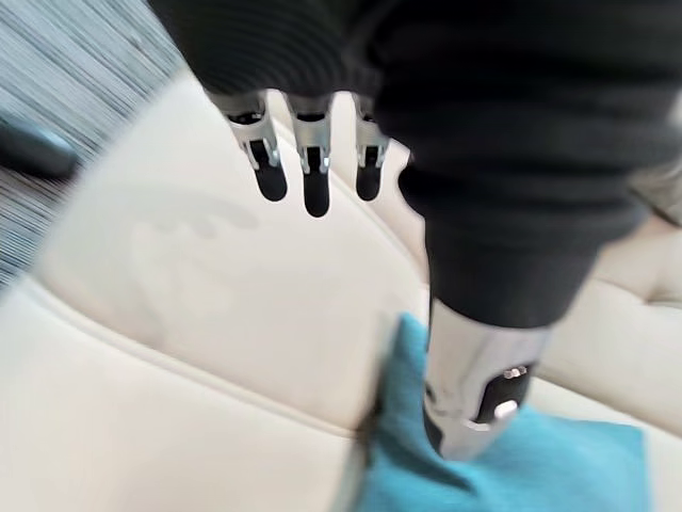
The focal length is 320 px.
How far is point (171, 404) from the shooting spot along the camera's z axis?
0.707 feet

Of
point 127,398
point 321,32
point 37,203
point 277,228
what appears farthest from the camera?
point 37,203

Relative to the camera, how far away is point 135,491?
0.202m

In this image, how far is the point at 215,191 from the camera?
0.788 feet

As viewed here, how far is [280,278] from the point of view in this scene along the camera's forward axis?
26.2cm

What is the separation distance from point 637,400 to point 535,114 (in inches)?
27.08

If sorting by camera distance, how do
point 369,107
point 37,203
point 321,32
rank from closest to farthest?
point 321,32 → point 369,107 → point 37,203

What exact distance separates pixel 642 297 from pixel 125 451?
2.557ft

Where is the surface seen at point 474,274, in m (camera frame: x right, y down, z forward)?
(0.024, 0.002, 0.063)

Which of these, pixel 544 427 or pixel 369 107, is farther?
pixel 544 427

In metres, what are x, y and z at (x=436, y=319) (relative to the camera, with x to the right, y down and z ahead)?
(0.021, 0.013, 0.077)

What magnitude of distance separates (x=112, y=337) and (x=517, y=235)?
0.240 m

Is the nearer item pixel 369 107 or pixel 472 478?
pixel 369 107

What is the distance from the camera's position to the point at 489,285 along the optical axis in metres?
0.063

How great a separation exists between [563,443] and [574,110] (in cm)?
34.0

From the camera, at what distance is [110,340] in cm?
20.5

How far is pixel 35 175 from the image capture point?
0.560m

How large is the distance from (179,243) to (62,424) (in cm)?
12.4

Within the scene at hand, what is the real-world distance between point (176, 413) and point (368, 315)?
0.588ft

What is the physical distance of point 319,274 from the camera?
0.285 metres

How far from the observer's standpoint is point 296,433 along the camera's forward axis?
27.6 cm

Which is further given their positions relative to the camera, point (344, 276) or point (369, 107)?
point (344, 276)

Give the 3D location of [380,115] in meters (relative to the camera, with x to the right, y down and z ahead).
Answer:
(0.006, -0.028, 0.060)
